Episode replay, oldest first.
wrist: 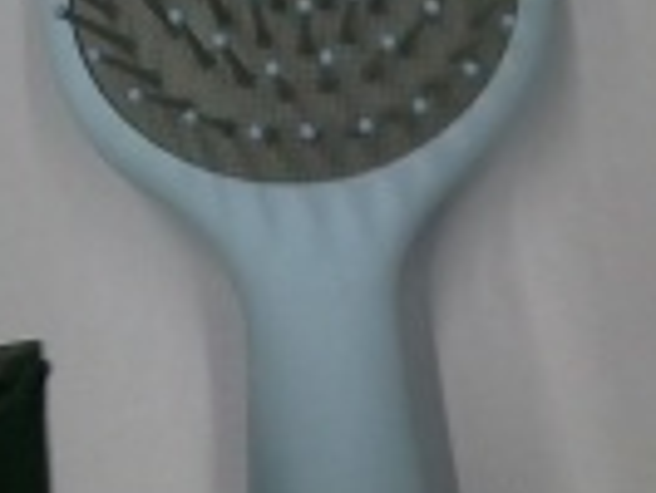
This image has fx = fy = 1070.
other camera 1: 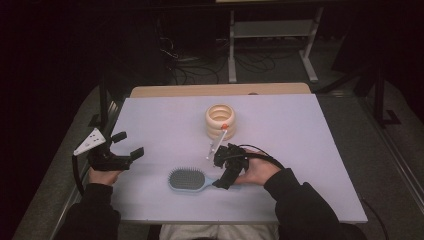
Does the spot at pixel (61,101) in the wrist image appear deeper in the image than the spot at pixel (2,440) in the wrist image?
yes

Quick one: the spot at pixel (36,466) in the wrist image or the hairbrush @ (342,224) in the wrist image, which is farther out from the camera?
the hairbrush @ (342,224) in the wrist image

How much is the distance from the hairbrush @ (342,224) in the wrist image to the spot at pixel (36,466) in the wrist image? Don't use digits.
six centimetres

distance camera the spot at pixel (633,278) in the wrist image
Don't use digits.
sixteen centimetres

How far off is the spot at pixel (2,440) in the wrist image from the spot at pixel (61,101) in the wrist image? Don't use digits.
nine centimetres

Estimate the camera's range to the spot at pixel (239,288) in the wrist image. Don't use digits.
fourteen centimetres

